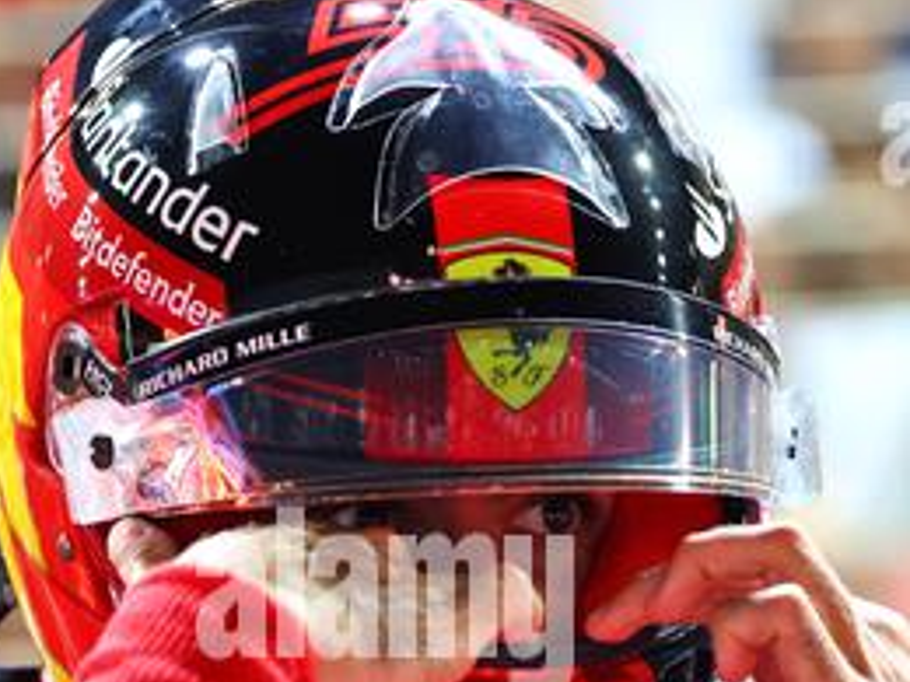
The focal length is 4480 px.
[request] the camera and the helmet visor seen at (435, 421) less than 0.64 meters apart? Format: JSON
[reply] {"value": false}
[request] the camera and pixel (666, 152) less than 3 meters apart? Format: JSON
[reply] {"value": true}
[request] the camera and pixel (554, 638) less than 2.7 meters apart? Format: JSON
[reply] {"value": true}
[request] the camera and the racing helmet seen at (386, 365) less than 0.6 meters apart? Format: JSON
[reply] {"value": false}
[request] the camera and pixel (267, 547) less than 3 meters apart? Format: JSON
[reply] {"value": true}
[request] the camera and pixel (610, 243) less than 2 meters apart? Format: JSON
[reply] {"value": true}
